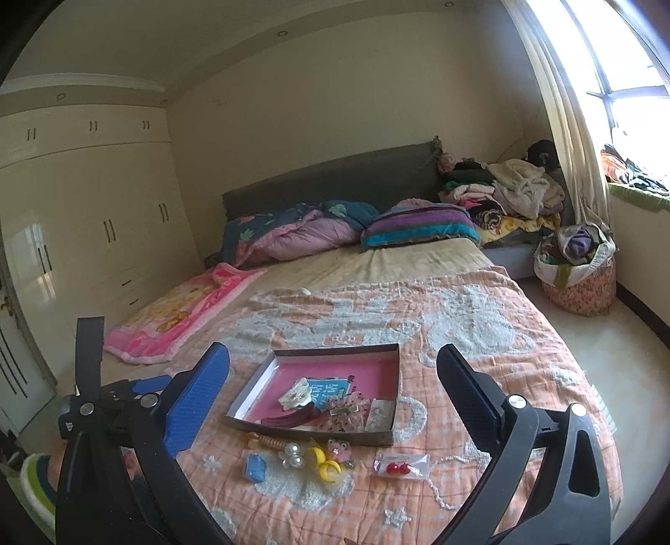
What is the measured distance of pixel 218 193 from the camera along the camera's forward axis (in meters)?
2.613

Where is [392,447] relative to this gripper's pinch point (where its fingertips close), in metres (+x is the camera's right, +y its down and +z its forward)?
(0.089, 0.224, 0.189)

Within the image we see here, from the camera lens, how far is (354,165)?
2106 millimetres

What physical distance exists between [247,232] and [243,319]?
2.680 ft

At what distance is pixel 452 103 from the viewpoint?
176.5 centimetres

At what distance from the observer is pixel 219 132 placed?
2378 mm

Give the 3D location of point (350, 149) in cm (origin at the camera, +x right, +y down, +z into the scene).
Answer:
(16.3, -116.5, 220.0)

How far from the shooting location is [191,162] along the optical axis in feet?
8.353

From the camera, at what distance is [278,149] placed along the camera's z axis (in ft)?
7.675

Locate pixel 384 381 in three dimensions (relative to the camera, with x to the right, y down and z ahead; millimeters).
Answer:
(100, 206, 462)

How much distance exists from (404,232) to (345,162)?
1202mm

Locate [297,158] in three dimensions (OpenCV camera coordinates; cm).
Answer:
(-34.6, -114.3, 232.9)

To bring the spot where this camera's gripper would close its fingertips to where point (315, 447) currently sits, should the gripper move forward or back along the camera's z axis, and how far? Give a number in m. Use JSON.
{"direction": "forward", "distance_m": 0.194}

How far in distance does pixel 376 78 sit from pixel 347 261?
1.925 meters

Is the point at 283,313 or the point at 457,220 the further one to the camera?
the point at 457,220

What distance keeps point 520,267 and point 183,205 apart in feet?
11.460

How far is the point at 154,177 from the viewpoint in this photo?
7.510 ft

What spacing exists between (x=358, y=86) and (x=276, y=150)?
1.046 metres

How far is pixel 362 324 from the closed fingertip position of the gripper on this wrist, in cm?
57.2

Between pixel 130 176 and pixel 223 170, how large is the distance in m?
1.107

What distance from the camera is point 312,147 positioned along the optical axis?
2.271 metres

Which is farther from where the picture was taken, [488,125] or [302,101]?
[302,101]

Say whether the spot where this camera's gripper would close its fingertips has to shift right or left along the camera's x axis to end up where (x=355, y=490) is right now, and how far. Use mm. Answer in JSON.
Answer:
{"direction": "right", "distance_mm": 30}

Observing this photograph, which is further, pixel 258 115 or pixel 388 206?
pixel 258 115

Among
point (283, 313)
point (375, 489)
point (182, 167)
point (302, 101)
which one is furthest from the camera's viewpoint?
point (182, 167)

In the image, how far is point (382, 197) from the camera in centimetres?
207.1

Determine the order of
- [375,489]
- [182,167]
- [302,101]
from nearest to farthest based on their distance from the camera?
[375,489] → [302,101] → [182,167]
